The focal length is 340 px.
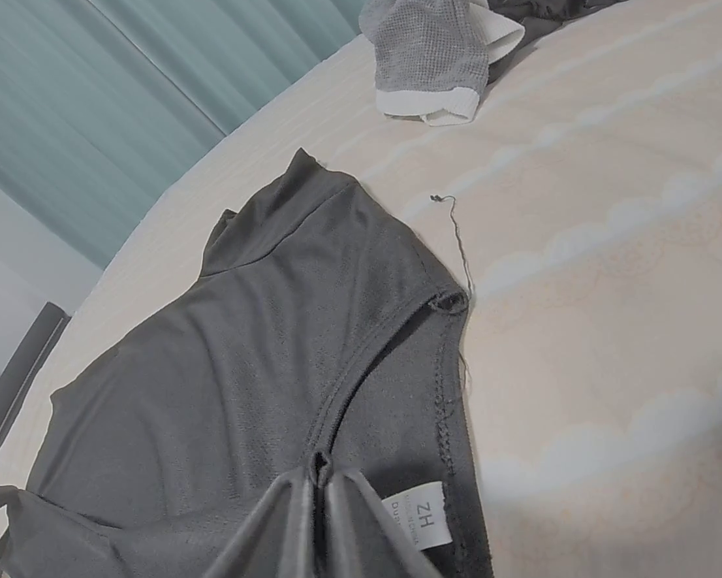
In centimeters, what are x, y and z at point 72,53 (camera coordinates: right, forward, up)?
(-142.2, 111.7, 123.6)

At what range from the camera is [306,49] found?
4.177ft

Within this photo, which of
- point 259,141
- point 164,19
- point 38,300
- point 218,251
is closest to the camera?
point 218,251

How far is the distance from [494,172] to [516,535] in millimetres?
173

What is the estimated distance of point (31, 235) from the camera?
1680mm

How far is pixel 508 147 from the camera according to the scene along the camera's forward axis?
0.625ft

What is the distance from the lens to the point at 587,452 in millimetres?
85

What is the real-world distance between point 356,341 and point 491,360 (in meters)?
0.060

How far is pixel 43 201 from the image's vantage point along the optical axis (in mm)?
1701

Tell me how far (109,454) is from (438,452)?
27.6cm

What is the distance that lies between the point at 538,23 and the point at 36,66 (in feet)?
7.500

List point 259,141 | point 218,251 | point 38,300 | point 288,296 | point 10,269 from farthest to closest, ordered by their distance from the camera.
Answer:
point 38,300
point 10,269
point 259,141
point 218,251
point 288,296

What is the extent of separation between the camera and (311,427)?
0.465 feet

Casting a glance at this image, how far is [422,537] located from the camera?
0.090 metres

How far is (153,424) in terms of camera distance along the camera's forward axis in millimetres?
212

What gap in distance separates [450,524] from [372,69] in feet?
1.922

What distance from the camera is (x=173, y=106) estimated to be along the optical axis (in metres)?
1.405

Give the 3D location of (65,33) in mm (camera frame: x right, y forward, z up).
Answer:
(-1416, 1034, 1311)

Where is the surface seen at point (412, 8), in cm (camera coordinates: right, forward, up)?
(5.1, 23.9, 23.6)

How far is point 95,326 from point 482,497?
78.7 centimetres

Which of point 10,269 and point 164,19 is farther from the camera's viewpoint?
point 10,269

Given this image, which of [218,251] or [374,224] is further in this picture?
[218,251]

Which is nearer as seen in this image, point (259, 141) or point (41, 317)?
point (259, 141)
